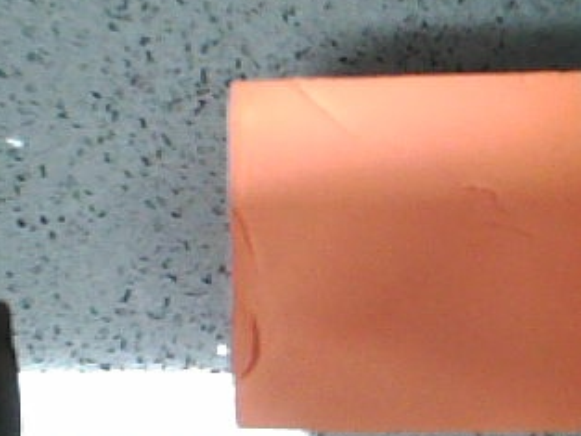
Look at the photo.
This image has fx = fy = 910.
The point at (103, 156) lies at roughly 22.1cm from the camera.
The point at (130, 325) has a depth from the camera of 22.2cm.
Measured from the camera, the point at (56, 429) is 22.5cm away.
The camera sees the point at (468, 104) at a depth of 15.5cm.
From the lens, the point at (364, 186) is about 15.7cm away.
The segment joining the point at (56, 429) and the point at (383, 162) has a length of 11.4cm.
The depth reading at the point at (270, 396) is 16.0cm.
